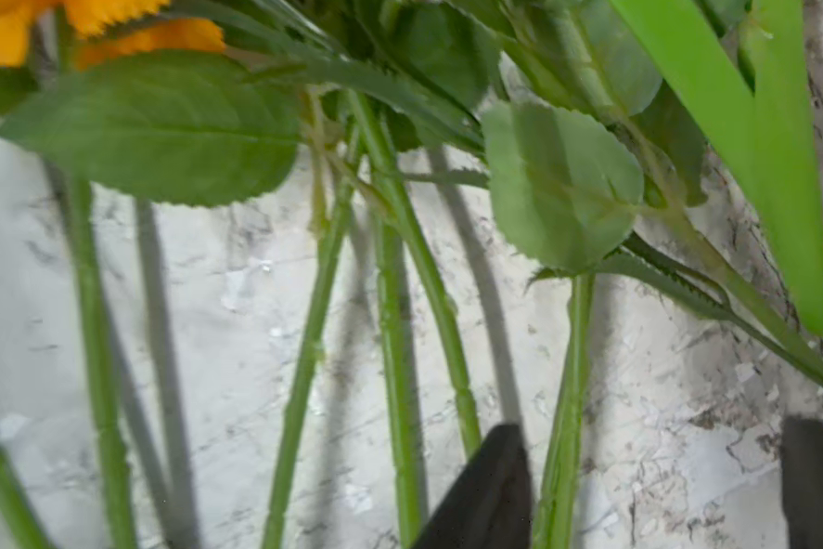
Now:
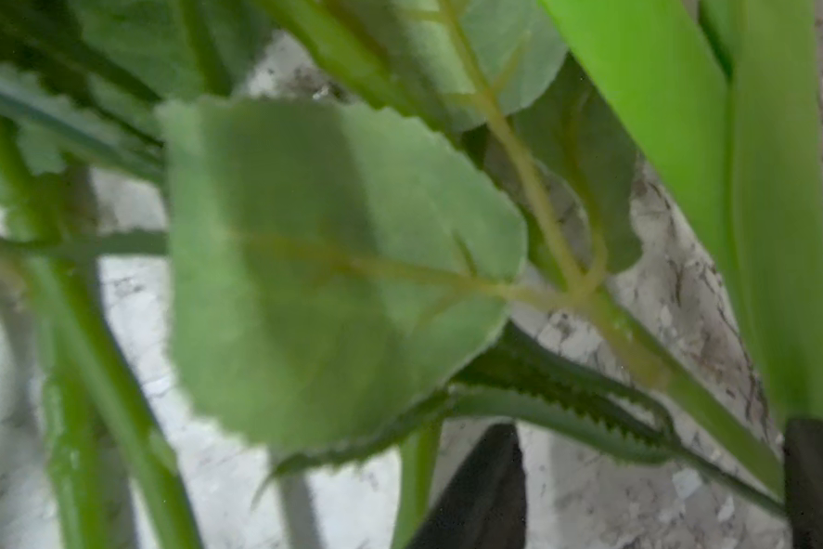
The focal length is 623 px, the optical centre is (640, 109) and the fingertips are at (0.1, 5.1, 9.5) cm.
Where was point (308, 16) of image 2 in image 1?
[534, 66]
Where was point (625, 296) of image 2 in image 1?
[698, 224]
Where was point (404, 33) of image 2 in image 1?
[574, 75]
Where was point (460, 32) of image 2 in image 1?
[603, 73]
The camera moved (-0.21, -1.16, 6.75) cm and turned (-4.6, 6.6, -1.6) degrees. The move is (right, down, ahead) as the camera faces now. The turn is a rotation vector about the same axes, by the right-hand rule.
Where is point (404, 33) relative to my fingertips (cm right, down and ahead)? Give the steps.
Same point in image 1: (574, 75)
Lens distortion: small
Without the rotation = (574, 75) rotated by (4.6, -6.6, 1.6) degrees = (501, 20)
Disparity in x = 501 − 404 = 97 px
Pixels from centre = 501 − 640 = -139 px
Depth = (focal length × move right − pixels from centre × move ahead) / disparity = (623 × (-0.21) − (-139) × 6.75) / 97 = (-130.83 − (-938.25)) / 97 = 807.42 / 97 = 8.3 cm
Right of the camera = (x − centre x) × depth / focal length = (404 − 640) × 8.3 / 623 = -3.1 cm
Down from the camera = (y − centre y) × depth / focal length = (33 − 109) × 8.3 / 623 = -1.0 cm
From the fingertips = (right, down, depth) − fingertips = (-3.1, -1.0, 8.3) − (0.1, 5.1, 9.5) = (-3.2, -6.1, -1.2) cm
Between the fingers? no
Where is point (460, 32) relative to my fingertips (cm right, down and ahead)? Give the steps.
Same point in image 1: (603, 73)
Lens distortion: small
Without the rotation = (603, 73) rotated by (4.6, -6.6, 1.6) degrees = (531, 20)
Disparity in x = 531 − 460 = 71 px
Pixels from centre = 531 − 640 = -109 px
Depth = (focal length × move right − pixels from centre × move ahead) / disparity = (623 × (-0.21) − (-109) × 6.75) / 71 = (-130.83 − (-735.75)) / 71 = 604.92 / 71 = 8.5 cm
Right of the camera = (x − centre x) × depth / focal length = (460 − 640) × 8.5 / 623 = -2.5 cm
Down from the camera = (y − centre y) × depth / focal length = (32 − 109) × 8.5 / 623 = -1.1 cm
From the fingertips = (right, down, depth) − fingertips = (-2.5, -1.1, 8.5) − (0.1, 5.1, 9.5) = (-2.6, -6.2, -1.0) cm
Between the fingers? no
